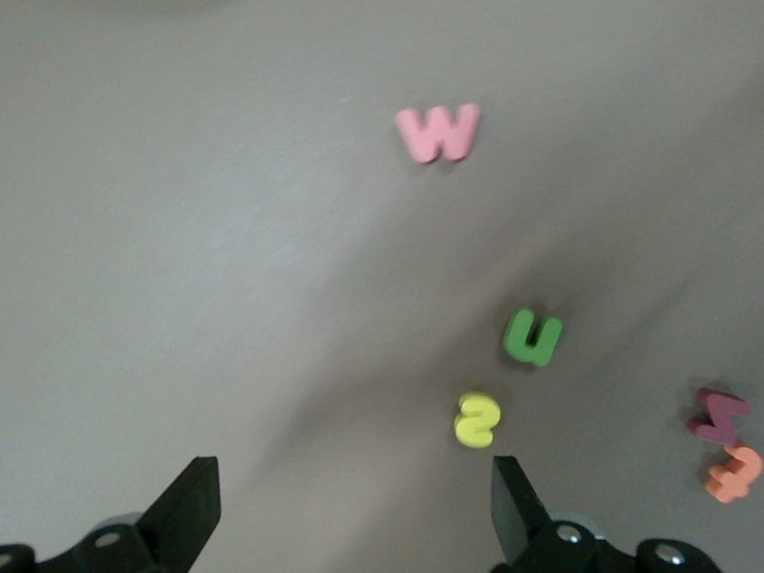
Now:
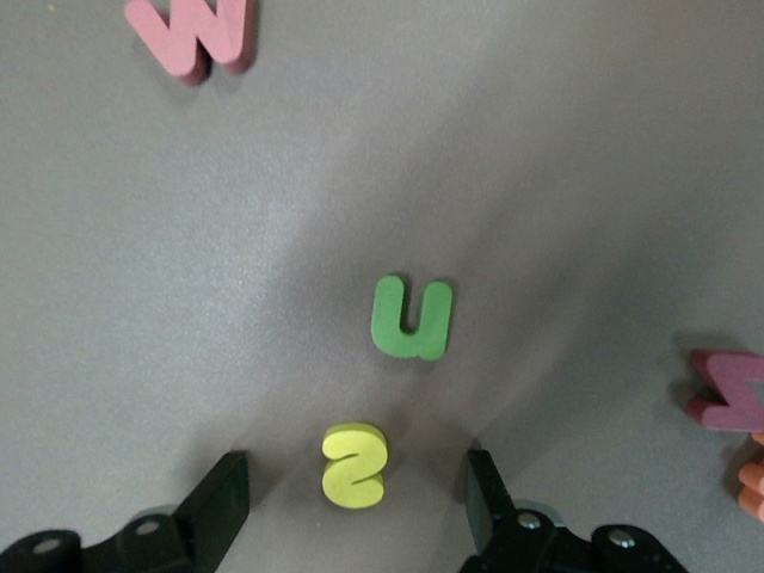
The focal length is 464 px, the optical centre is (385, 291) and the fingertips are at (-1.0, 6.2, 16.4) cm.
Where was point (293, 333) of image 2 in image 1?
[454, 334]
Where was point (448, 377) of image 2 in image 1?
[547, 378]
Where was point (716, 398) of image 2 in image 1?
[708, 420]
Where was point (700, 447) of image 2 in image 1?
[689, 448]
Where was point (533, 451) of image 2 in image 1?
[585, 434]
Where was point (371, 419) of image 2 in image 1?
[491, 395]
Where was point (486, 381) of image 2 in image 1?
[568, 385]
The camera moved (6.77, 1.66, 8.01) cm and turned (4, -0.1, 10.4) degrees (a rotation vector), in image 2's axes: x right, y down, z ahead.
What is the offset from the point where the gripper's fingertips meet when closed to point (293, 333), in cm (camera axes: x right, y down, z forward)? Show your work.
Match in image 1: (454, 334)
Lens distortion: small
Without the rotation = (454, 334) rotated by (-4, 0.1, -10.4) degrees = (465, 353)
Disparity in x = 465 - 293 = 172 px
Pixels from centre = 465 - 385 = 80 px
Depth = (focal length * move right - pixels from centre * move ahead) / disparity = (464 * 6.77 - 80 * 8.01) / 172 = (3141.28 - 640.8) / 172 = 2500.48 / 172 = 14.5 cm
Right of the camera = (x - centre x) * depth / focal length = (293 - 385) * 14.5 / 464 = -2.9 cm
Down from the camera = (y - centre y) * depth / focal length = (333 - 291) * 14.5 / 464 = 1.3 cm
Offset = (right, down, depth) - fingertips = (-2.9, 1.3, 14.5) - (-1.0, 6.2, 16.4) = (-1.9, -4.9, -1.9) cm
If I closed now, would that point be between the fingertips? no
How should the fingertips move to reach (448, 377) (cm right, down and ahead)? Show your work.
Match in image 1: (547, 378)
Lens distortion: small
Without the rotation = (547, 378) rotated by (-4, 0.1, -10.4) degrees = (566, 380)
Disparity in x = 566 - 448 = 118 px
Pixels from centre = 566 - 385 = 181 px
Depth = (focal length * move right - pixels from centre * move ahead) / disparity = (464 * 6.77 - 181 * 8.01) / 118 = (3141.28 - 1449.81) / 118 = 1691.47 / 118 = 14.3 cm
Right of the camera = (x - centre x) * depth / focal length = (448 - 385) * 14.3 / 464 = 1.9 cm
Down from the camera = (y - centre y) * depth / focal length = (377 - 291) * 14.3 / 464 = 2.7 cm
Offset = (right, down, depth) - fingertips = (1.9, 2.7, 14.3) - (-1.0, 6.2, 16.4) = (2.9, -3.5, -2.1) cm
If I closed now, would that point be between the fingertips? no
